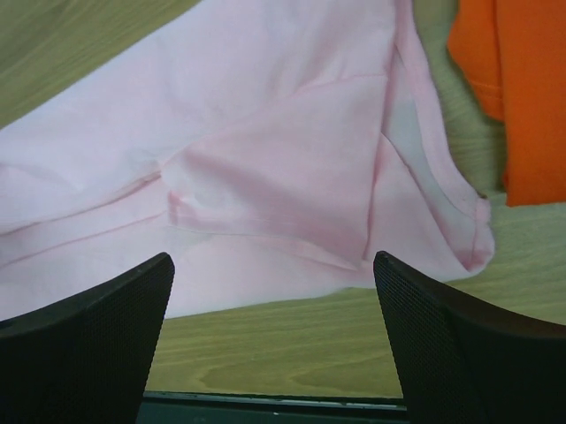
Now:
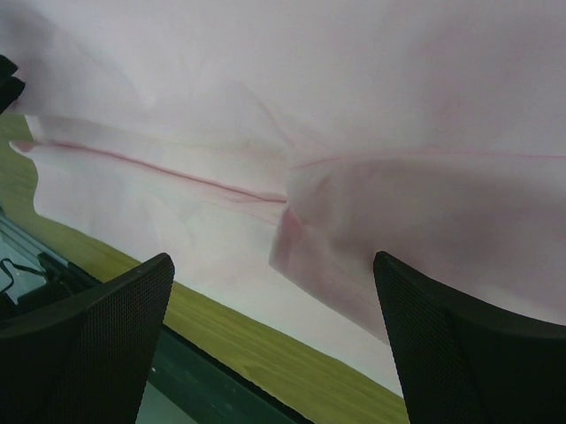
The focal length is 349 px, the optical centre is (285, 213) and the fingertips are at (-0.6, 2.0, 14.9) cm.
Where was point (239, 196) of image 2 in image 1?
[152, 221]
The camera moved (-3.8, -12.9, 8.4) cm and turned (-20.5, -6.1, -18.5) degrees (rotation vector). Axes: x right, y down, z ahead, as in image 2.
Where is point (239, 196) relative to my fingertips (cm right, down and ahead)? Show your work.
Match in image 1: (152, 221)
Lens distortion: small
Without the rotation = (152, 221) rotated by (20.5, 6.1, 18.5) degrees = (209, 56)
Shift in y = 56 − 196 = -140 px
Pixels from centre = 56 − 213 = -157 px
Depth = (focal length × move down − pixels from centre × move ahead) / shift = (349 × (-12.9) − (-157) × 8.4) / (-140) = (-4502.1 − (-1318.8)) / (-140) = -3183.3 / (-140) = 22.7 cm
Right of the camera = (x − centre x) × depth / focal length = (239 − 285) × 22.7 / 349 = -3.0 cm
Down from the camera = (y − centre y) × depth / focal length = (196 − 213) × 22.7 / 349 = -1.1 cm
From the fingertips = (right, down, depth) − fingertips = (-3.0, -1.1, 22.7) − (-0.6, 2.0, 14.9) = (-2.4, -3.1, 7.8) cm
Between the fingers? no
